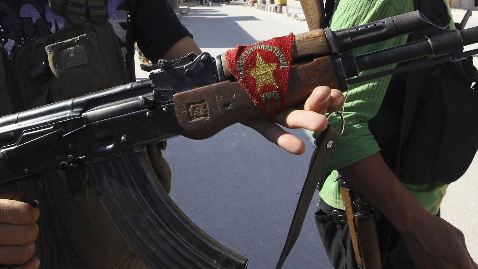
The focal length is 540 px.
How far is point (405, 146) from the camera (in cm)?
97.4
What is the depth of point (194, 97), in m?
0.883
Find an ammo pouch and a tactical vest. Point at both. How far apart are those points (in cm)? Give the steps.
Ammo pouch: at (434, 121), depth ≈ 94.5 cm
Tactical vest: at (23, 85), depth ≈ 95.2 cm
Gap across the image ≈ 71.9 cm
Depth gap = 95.2 - 94.5 = 0.7 cm
Total distance = √(gap across the image² + depth gap²) = √(71.9² + 0.7²) = 71.9 cm
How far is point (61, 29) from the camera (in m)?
0.953
